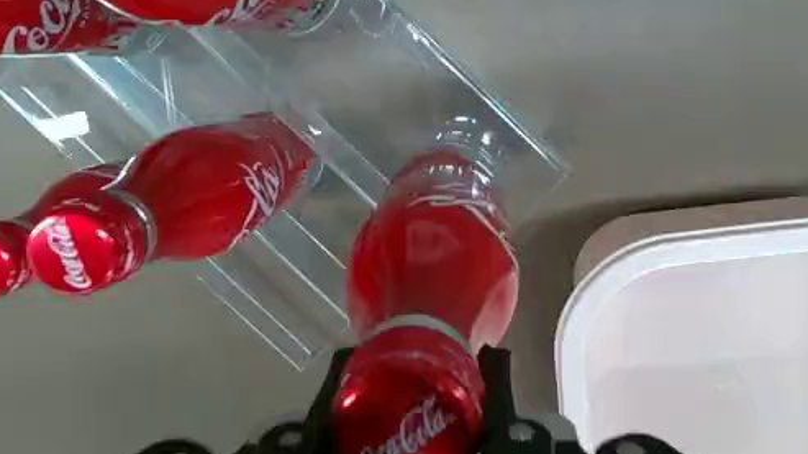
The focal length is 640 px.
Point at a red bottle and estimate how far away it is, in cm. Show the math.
Location: (205, 184)
Edges: (137, 155), (202, 256)
Size in the image = sqrt((202 - 137)**2 + (256 - 155)**2) = 120 px
Real size ~ 4.3 cm
Distance = focal length * real size / size in the image = 640 * 4.3 / 120 = 22.9 cm
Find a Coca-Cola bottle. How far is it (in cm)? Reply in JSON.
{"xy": [5, 2], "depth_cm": 23.4}
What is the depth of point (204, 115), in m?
0.442
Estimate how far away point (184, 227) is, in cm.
21.9
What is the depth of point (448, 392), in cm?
11.9
